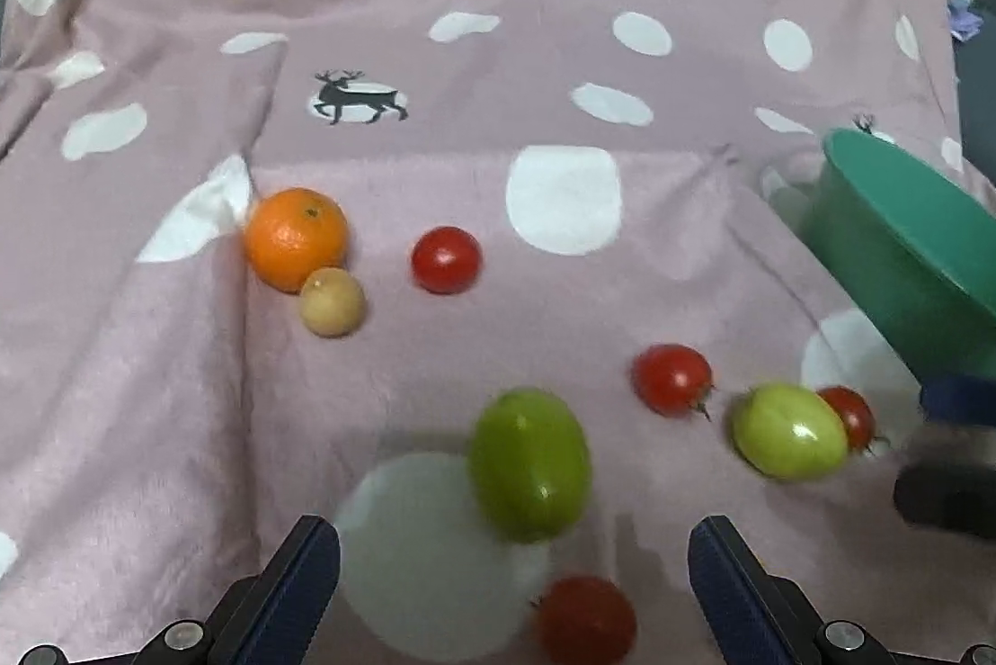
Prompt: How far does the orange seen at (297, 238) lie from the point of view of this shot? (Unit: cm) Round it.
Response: around 20 centimetres

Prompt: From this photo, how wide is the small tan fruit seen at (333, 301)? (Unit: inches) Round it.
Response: around 1 inch

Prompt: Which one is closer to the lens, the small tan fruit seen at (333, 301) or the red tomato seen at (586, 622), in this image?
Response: the red tomato

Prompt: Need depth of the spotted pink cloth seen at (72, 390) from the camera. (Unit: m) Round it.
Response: around 0.16 metres

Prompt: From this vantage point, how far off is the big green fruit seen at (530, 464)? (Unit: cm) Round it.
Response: around 15 centimetres

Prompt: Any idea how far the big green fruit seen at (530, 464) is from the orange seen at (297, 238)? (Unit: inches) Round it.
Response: around 5 inches

